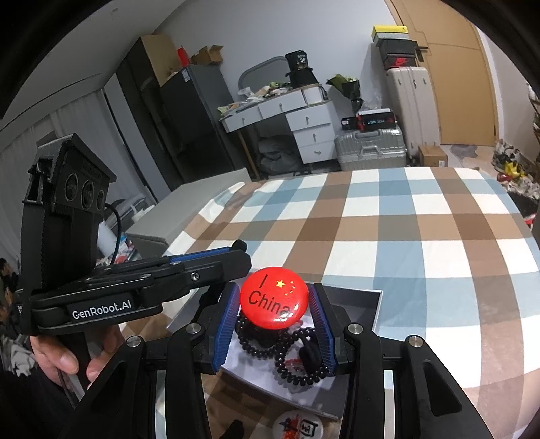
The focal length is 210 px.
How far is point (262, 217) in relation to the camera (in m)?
0.43

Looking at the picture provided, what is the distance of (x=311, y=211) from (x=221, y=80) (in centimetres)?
220.9

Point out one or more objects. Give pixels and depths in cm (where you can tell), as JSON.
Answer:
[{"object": "tray", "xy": [358, 297], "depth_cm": 15.1}, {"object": "white badge", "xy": [299, 425]}, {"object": "black container", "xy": [299, 61], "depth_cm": 115.1}, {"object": "red round badge", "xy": [272, 298], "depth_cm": 11.9}, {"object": "dark shoebox", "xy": [400, 61]}]

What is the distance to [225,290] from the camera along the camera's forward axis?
107 mm

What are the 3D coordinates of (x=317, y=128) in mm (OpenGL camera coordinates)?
(325, 823, -1441)

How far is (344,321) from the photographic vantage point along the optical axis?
83 millimetres

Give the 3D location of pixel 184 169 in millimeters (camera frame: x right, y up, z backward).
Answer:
(-1133, 810, -2342)

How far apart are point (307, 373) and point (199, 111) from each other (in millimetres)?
2110

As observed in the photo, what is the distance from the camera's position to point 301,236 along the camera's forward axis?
33.3 cm

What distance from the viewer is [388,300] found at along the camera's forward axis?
188 millimetres

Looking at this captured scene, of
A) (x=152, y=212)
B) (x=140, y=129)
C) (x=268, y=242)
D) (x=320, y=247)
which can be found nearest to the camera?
(x=320, y=247)

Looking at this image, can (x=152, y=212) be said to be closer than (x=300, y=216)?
No

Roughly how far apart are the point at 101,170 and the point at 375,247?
0.32 metres

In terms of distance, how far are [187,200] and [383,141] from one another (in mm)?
1167

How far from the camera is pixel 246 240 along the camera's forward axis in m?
0.38

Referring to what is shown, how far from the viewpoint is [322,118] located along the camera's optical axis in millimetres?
1375

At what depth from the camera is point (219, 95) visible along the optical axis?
1.74 m

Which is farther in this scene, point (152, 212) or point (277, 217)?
point (152, 212)
